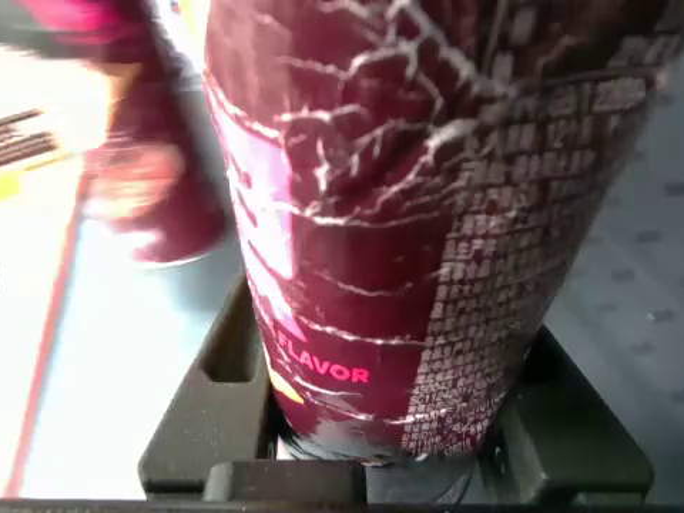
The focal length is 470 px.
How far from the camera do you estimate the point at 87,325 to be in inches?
10.86

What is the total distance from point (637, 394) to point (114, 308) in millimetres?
286

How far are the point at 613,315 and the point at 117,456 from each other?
250 millimetres

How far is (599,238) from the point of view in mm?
237

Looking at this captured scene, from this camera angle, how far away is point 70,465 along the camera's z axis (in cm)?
21.9

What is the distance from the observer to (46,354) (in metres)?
0.264

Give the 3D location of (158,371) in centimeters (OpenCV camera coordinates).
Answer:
(-9.9, 6.2, 25.0)

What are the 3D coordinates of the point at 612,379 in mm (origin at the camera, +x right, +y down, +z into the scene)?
(128, 59, 221)

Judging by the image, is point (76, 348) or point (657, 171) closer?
point (657, 171)

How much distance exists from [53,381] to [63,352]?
0.058 feet

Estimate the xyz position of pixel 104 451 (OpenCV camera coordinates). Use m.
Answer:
(-0.114, 0.094, 0.222)

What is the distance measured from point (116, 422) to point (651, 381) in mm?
257

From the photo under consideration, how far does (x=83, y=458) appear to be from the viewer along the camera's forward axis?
0.220m

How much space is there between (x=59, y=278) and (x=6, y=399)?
0.086 m

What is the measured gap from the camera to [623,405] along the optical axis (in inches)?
8.46

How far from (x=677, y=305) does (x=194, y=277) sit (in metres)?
0.255

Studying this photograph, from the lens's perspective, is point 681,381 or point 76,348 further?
point 76,348

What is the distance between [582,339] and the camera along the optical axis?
236mm

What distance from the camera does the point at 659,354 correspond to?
20.8cm

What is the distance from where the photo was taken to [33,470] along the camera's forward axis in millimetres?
219
